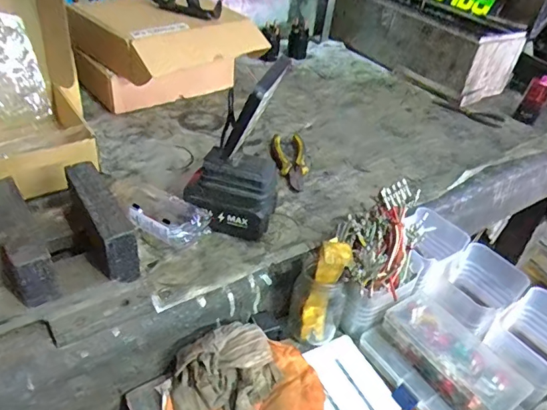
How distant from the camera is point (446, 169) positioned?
2.675 feet

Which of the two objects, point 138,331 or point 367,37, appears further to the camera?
point 367,37

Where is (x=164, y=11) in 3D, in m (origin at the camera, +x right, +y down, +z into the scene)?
(-0.202, -0.358, 0.852)

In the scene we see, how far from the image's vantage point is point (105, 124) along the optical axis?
0.78m

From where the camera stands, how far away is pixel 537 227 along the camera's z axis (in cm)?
108.0

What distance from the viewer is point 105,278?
0.48 metres

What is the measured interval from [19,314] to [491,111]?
1.00m

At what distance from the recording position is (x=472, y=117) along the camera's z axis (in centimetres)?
99.4

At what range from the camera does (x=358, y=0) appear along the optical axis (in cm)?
111.3

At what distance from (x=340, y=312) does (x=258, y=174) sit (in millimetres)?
194

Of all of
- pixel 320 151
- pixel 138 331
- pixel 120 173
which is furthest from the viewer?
pixel 320 151

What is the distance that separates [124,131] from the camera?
0.78m

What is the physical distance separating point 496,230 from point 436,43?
0.44 metres

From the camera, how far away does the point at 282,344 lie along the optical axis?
552mm

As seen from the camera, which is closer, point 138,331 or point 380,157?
point 138,331

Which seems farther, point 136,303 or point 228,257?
point 228,257

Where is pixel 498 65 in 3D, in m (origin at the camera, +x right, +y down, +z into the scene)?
(0.509, -0.317, 1.041)

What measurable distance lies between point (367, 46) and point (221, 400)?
37.63 inches

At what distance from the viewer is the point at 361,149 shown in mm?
829

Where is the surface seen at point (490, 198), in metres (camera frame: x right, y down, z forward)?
(0.379, -0.011, 0.804)

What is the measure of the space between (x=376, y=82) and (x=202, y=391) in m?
0.84

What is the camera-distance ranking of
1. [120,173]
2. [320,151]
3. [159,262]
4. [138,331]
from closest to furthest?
[138,331]
[159,262]
[120,173]
[320,151]

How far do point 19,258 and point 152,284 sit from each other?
14.7 centimetres
